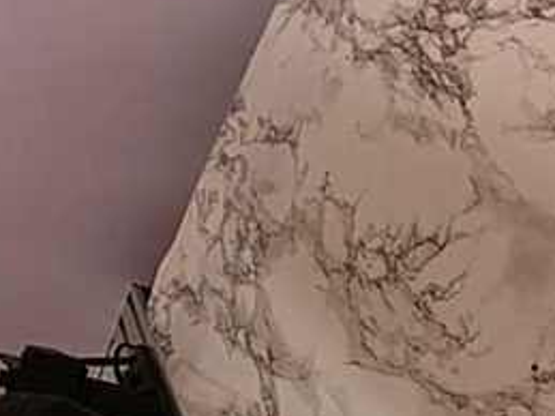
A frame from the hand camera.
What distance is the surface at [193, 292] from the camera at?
Roughly 63cm
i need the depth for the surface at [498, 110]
Roughly 34cm
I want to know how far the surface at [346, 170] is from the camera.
Roughly 46cm
